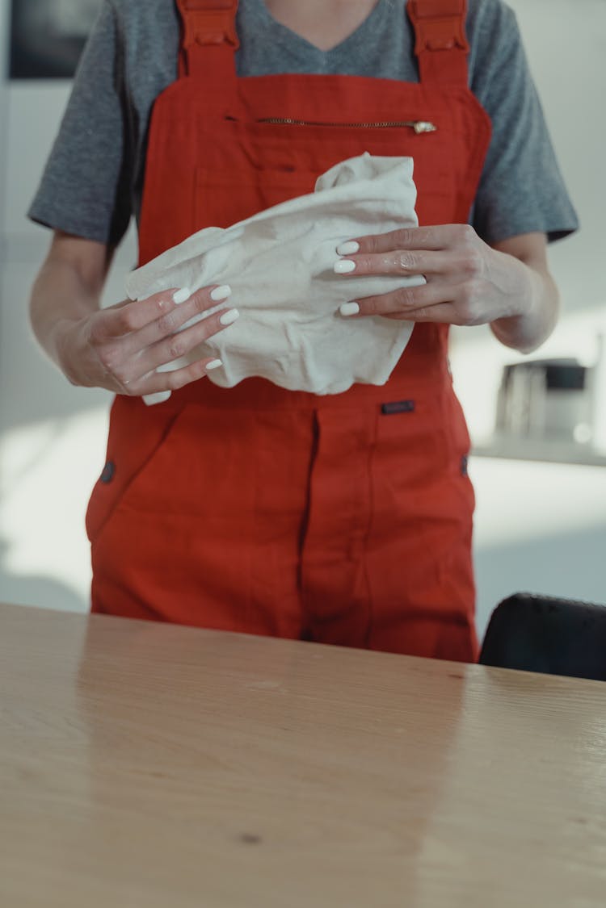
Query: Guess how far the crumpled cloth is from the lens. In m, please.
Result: 1.14 m.
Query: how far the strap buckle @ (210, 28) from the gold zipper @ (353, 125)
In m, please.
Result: 0.16 m.
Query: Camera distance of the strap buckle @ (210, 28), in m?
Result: 1.32 m.
